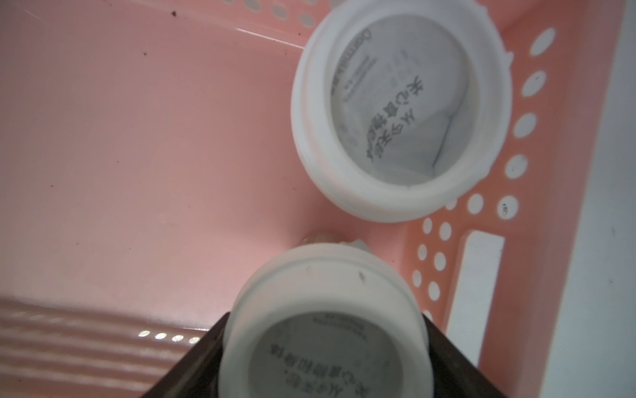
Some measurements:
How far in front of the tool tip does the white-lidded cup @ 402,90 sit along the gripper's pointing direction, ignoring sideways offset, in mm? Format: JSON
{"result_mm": 20}
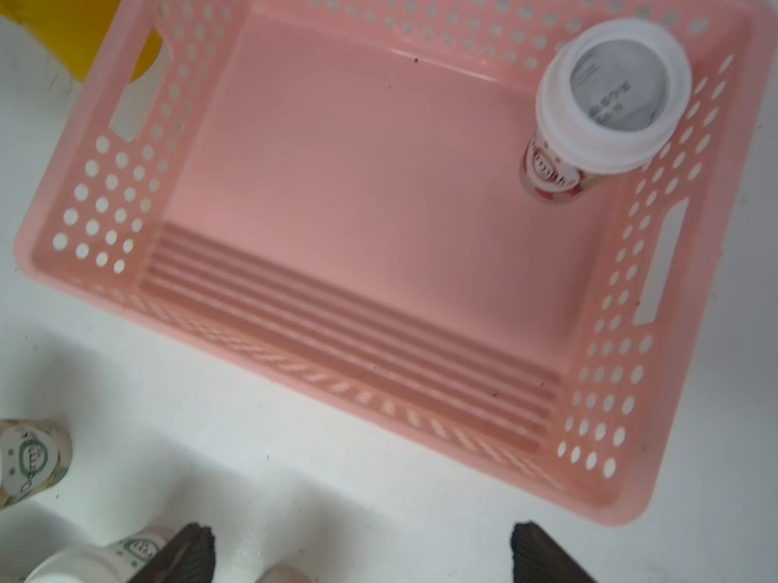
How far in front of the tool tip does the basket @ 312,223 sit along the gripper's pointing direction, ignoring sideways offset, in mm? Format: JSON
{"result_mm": 220}
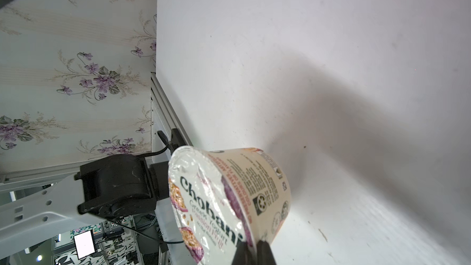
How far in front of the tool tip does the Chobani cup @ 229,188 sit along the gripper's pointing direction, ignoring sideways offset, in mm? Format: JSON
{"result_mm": 7}
